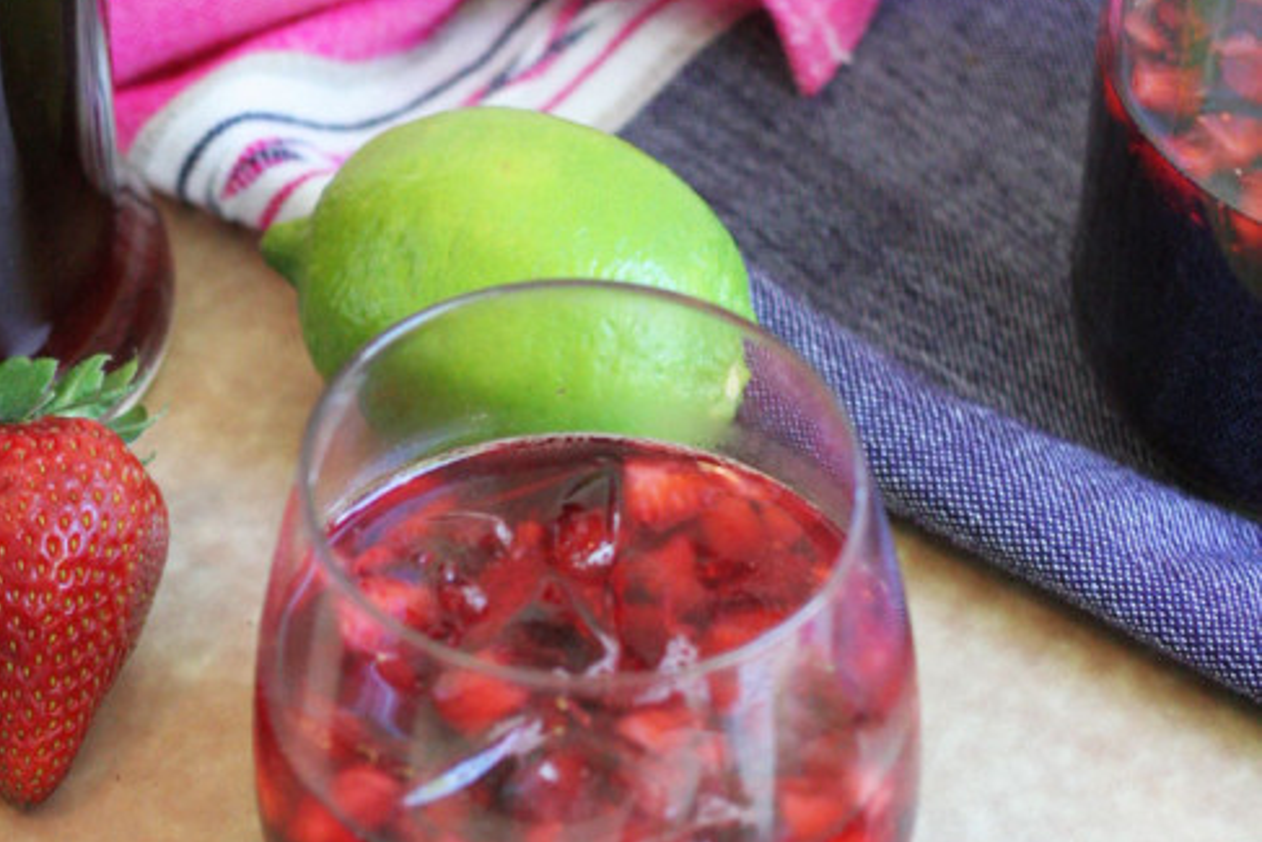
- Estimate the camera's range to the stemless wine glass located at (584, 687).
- The z-distance from the camera to the stemless wine glass located at (584, 687) is 62.7 cm.
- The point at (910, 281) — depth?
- Looking through the camera, the point at (910, 281) is about 82.8 cm away.
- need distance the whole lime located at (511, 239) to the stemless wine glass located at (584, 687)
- distance from the whole lime located at (511, 239) to the stemless wine glass located at (584, 687) is roughly 12.9 cm
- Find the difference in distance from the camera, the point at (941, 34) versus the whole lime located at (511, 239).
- Measured from the camera, the point at (941, 34) sits behind the whole lime located at (511, 239) by 13.3 cm.
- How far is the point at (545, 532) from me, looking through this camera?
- In this image, the depth of the point at (545, 532) is roughly 68.1 cm.
